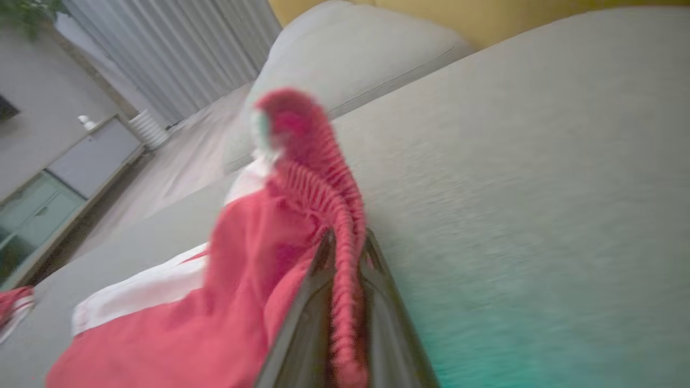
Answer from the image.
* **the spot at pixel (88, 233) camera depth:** 1.89 m
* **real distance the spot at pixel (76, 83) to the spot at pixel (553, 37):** 3.71 m
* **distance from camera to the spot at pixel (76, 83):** 2.42 m
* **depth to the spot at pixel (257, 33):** 3.01 m
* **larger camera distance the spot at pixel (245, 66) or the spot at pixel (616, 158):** the spot at pixel (245, 66)
